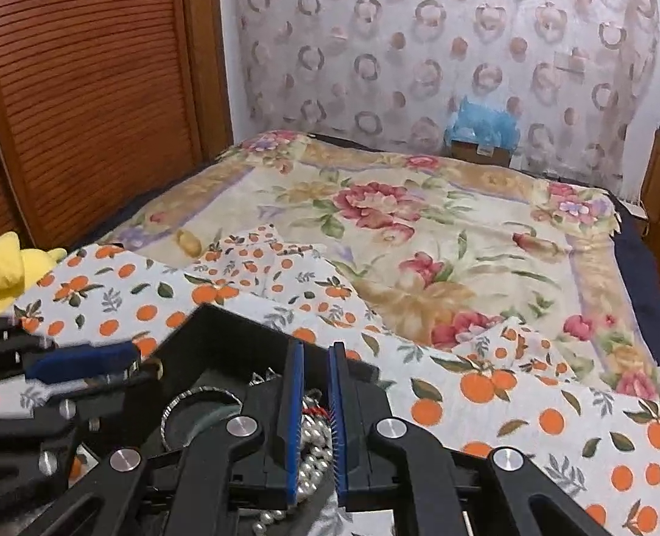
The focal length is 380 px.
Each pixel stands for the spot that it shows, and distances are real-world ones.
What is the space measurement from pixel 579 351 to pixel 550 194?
0.684 metres

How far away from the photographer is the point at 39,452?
0.289 feet

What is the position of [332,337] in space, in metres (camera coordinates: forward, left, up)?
(0.285, -0.002, -0.054)

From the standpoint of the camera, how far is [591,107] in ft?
4.583

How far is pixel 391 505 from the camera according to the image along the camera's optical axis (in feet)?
0.224

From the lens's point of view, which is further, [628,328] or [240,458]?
[628,328]

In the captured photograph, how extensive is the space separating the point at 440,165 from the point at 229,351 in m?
1.158

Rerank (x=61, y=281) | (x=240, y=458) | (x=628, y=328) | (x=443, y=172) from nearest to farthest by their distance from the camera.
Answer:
(x=240, y=458), (x=61, y=281), (x=628, y=328), (x=443, y=172)

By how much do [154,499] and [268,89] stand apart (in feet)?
7.553

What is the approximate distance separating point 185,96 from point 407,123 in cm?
120.3

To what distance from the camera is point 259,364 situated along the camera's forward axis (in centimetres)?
24.0

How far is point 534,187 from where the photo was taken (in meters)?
1.103

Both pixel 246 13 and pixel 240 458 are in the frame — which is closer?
pixel 240 458

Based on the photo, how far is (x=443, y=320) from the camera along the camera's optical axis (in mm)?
667

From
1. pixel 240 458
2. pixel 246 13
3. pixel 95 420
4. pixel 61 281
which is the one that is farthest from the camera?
pixel 246 13

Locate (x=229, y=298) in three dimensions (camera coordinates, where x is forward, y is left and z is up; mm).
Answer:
(323, 88, -27)

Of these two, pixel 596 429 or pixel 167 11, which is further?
pixel 167 11

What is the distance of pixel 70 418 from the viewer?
0.106 metres

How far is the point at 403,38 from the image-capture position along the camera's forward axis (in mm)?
1622

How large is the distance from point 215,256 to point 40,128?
1.867ft

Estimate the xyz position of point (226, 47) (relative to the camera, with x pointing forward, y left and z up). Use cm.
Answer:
(189.8, 60.9, 131.8)

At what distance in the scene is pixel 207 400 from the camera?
0.789 feet

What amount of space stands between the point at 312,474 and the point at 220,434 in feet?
0.417
